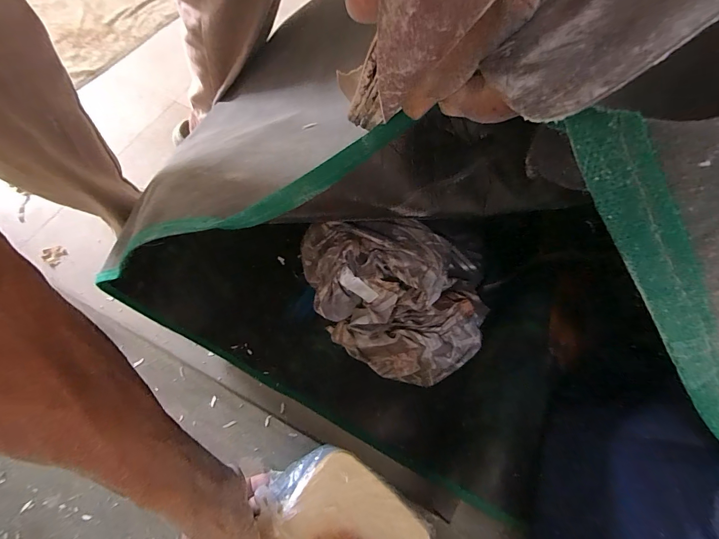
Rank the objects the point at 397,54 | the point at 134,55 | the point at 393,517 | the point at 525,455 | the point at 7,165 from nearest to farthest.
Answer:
1. the point at 397,54
2. the point at 7,165
3. the point at 393,517
4. the point at 525,455
5. the point at 134,55

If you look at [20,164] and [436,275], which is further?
[436,275]

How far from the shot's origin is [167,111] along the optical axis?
2.465 feet

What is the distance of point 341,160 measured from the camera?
0.159 m

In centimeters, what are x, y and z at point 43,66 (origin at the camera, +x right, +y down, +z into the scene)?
(-25.8, -16.6, 28.9)

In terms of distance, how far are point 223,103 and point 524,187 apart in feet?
1.614

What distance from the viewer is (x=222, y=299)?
57.2 cm

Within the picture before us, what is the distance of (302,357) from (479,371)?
0.933 ft

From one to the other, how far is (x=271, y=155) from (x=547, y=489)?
0.469 metres

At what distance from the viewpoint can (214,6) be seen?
0.382m

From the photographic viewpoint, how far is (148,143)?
0.724 m

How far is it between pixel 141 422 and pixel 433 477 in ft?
1.295

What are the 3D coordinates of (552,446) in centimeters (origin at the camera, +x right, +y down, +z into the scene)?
(23.3, 21.4, 42.8)

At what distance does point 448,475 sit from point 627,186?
511 mm

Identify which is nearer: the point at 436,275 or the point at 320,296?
the point at 436,275

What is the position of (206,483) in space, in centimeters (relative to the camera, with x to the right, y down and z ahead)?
(-11.8, 16.5, 27.2)

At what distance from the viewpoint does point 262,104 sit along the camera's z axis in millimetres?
434

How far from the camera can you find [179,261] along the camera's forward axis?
557 mm

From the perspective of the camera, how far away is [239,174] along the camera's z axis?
0.272 meters

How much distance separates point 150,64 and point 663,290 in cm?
102.5

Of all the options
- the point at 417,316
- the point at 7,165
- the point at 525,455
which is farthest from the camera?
the point at 417,316

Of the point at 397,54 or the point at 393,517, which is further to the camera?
the point at 393,517

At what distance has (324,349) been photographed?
59.3 centimetres
